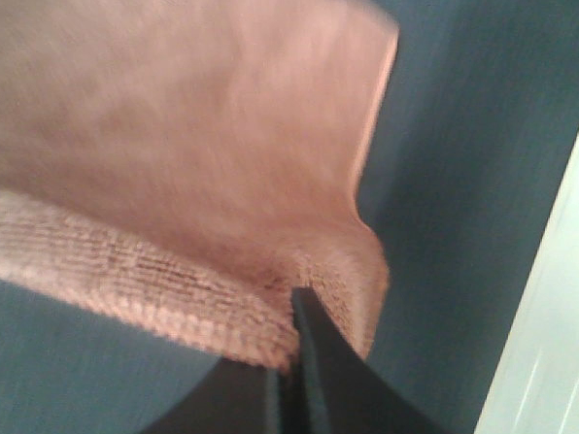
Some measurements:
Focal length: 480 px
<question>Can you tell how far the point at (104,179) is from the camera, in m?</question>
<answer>0.27 m</answer>
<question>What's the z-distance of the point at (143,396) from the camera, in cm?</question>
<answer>28 cm</answer>
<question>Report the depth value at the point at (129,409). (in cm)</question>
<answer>28 cm</answer>
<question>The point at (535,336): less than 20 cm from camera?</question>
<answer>No</answer>
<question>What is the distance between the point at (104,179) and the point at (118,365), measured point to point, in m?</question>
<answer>0.11 m</answer>
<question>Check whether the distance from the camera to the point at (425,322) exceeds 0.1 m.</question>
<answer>Yes</answer>
